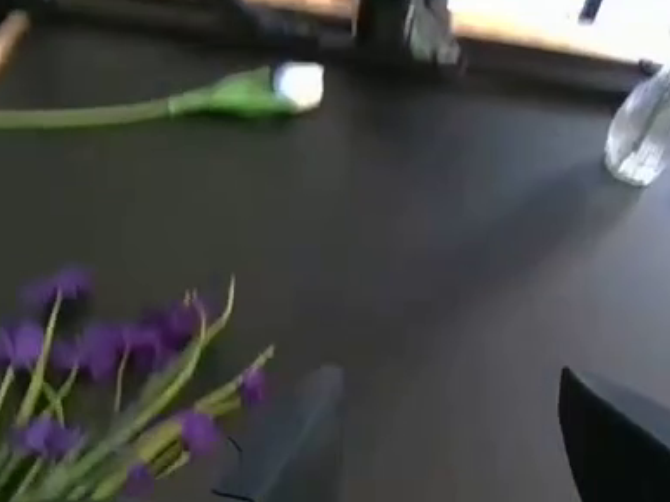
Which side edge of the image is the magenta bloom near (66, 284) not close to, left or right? right
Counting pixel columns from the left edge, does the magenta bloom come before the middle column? yes
